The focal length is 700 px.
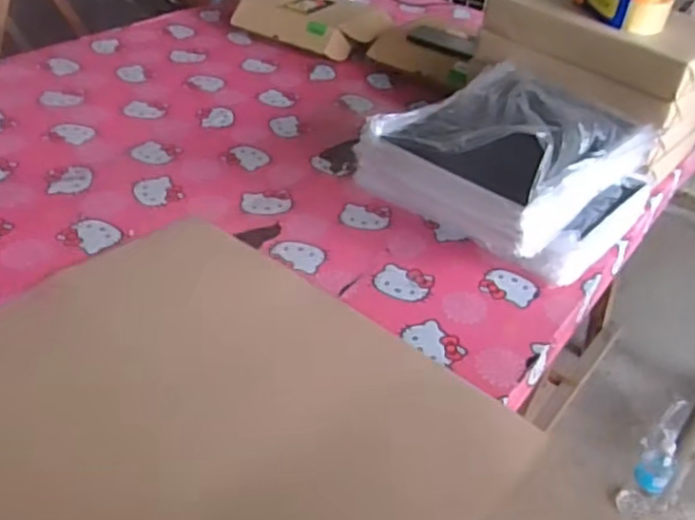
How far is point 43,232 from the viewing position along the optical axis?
1031 millimetres

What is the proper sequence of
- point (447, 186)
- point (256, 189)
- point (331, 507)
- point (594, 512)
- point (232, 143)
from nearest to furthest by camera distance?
point (331, 507)
point (447, 186)
point (256, 189)
point (232, 143)
point (594, 512)

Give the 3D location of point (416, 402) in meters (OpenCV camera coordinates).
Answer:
(0.079, 0.161, 0.791)

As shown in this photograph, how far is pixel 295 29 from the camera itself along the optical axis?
1.648 m

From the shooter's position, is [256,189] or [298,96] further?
[298,96]

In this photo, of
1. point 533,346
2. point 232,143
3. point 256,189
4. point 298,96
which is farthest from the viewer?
point 298,96

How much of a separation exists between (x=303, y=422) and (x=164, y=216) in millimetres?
492

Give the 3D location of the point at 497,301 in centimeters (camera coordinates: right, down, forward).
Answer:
(21.5, 5.9, 99.5)

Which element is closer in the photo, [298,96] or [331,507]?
[331,507]

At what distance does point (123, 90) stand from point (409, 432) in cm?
101.5

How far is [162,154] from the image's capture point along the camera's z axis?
4.050ft

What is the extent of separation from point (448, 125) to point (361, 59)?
24.38 inches

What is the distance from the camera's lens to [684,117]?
3.971 ft

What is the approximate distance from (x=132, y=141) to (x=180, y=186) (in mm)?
178

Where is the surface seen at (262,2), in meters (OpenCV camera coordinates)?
(-0.204, -0.625, 1.715)

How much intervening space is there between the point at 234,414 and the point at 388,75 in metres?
1.076

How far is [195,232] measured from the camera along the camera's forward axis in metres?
1.053

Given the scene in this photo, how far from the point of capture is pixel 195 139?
51.04 inches

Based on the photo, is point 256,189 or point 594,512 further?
point 594,512

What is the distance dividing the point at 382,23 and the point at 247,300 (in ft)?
3.232

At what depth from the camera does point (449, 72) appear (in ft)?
4.911

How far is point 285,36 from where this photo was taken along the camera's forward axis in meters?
1.666

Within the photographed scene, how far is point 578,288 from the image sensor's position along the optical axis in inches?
40.49
